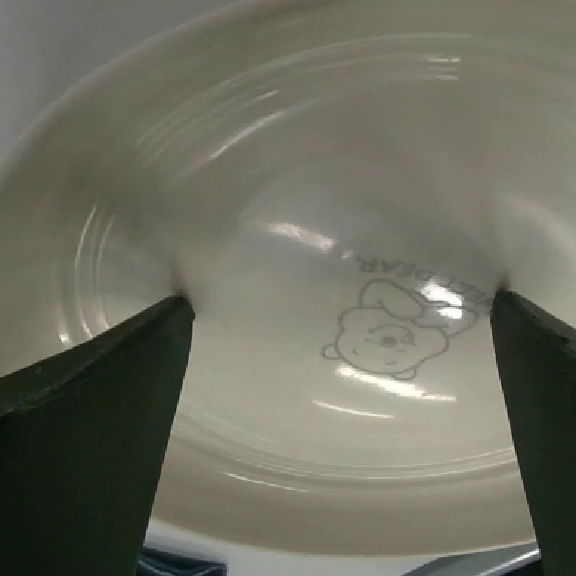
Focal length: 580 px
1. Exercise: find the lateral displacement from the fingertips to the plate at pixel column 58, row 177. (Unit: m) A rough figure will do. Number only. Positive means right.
-0.06
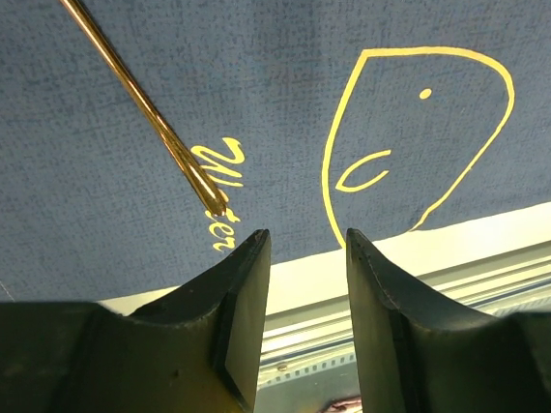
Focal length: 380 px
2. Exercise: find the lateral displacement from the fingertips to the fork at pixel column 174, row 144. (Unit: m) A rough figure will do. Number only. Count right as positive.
-0.06
